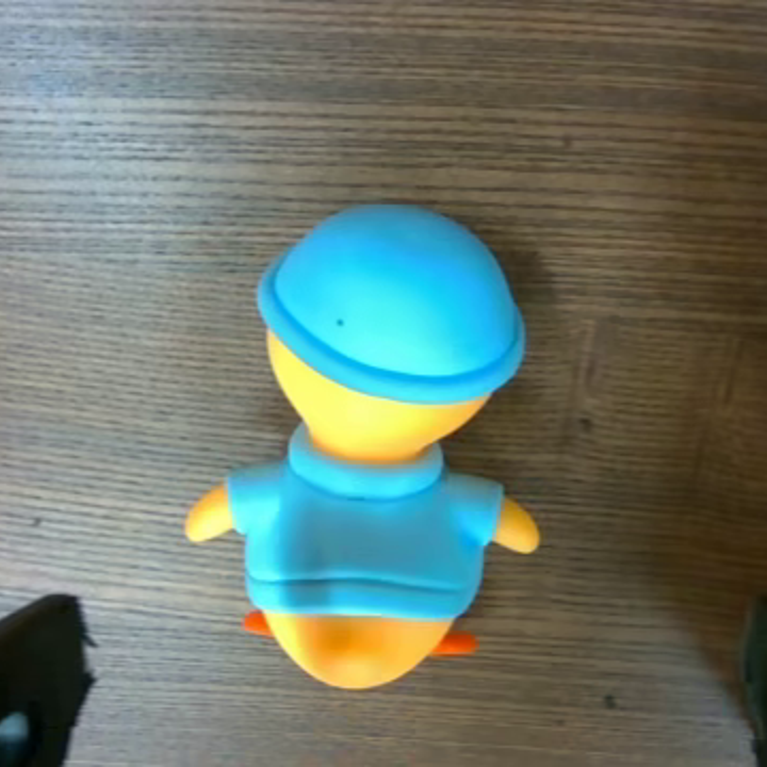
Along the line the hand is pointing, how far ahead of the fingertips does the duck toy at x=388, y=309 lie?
4.7 centimeters ahead.

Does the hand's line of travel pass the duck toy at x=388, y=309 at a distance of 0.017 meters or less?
No.

